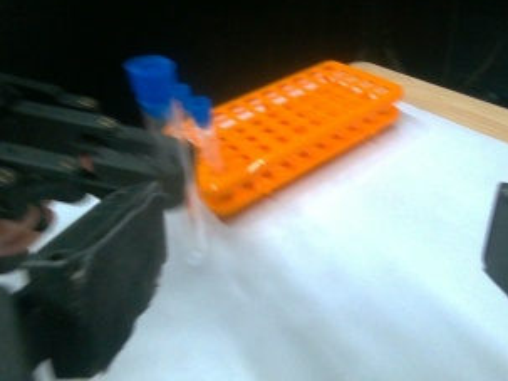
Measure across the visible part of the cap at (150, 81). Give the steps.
True span ≈ 2.3 cm
Edge pixels: (150, 56), (150, 113)
Span in the image = 113 - 56 = 57 px
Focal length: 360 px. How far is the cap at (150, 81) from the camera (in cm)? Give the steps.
Depth = focal length × true span / span in the image = 360 × 2.3 / 57 = 14.5 cm
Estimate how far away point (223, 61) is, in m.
1.122
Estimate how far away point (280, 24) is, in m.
1.258
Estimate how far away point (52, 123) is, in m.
0.174
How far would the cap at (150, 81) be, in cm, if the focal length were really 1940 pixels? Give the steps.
Depth = focal length × true span / span in the image = 1940 × 2.3 / 57 = 78.3 cm
